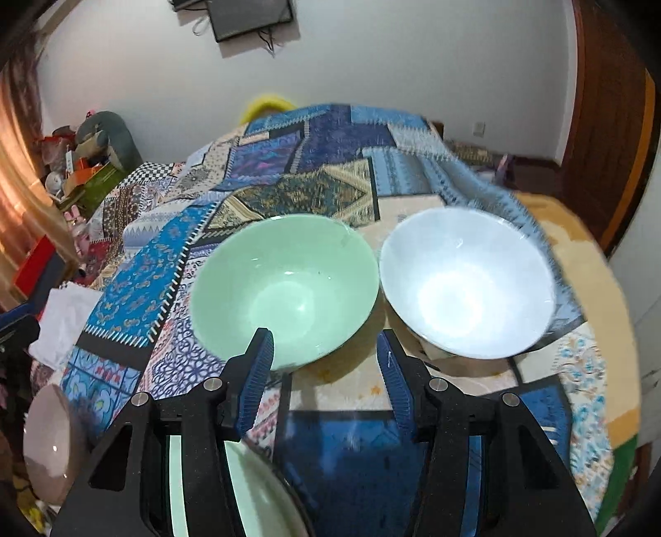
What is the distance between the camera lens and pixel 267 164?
47.8 centimetres

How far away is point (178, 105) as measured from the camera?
104.7 cm

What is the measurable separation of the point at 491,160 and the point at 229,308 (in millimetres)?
1368

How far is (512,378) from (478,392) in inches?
1.17

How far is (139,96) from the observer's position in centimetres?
92.3

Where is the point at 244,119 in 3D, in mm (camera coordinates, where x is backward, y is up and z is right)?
(-1172, 850, -433)

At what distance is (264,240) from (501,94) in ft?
5.770

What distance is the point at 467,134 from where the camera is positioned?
1.248 metres

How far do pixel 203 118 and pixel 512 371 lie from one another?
1.614 metres

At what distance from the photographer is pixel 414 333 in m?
0.180

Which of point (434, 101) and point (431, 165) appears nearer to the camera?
point (431, 165)

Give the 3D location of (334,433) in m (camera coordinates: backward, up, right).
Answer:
(-0.138, -0.100, 0.007)

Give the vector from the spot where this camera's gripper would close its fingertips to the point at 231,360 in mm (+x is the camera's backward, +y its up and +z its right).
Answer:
(39, 3, -36)

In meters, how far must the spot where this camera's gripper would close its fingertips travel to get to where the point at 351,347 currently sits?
0.061

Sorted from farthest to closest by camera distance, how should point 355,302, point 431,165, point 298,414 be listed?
point 431,165 → point 355,302 → point 298,414

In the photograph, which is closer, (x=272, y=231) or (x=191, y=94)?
(x=272, y=231)

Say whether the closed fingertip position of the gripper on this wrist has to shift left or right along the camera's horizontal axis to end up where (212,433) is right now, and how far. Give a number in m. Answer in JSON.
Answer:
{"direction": "left", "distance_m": 0.031}

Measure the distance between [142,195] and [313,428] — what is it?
90.8 centimetres

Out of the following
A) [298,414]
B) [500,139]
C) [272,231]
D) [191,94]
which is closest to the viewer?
[298,414]

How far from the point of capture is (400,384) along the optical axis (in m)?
0.083

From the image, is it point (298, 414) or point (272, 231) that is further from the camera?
point (272, 231)

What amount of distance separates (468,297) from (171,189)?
73.3 centimetres

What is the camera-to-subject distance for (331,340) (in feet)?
0.495

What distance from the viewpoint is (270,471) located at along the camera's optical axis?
0.109 metres

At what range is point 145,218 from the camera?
1.526 ft

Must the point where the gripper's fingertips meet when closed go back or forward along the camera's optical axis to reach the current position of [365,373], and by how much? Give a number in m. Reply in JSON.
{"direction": "forward", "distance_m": 0.039}

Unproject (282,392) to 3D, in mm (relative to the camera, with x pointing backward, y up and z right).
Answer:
(-162, -82, -28)
